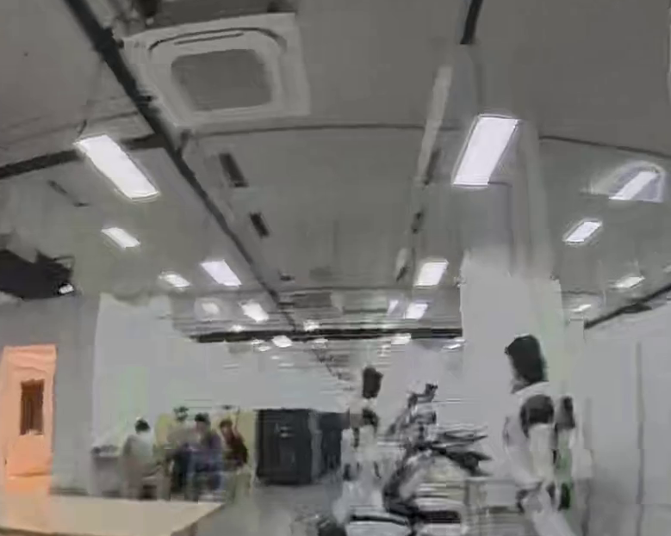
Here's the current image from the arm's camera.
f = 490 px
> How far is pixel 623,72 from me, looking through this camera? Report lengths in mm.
5011 mm
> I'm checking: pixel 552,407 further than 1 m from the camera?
Yes
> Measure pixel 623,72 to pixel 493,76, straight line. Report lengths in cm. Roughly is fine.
157 cm
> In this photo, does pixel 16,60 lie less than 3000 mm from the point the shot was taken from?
No
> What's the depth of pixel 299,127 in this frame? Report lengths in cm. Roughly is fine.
671 cm
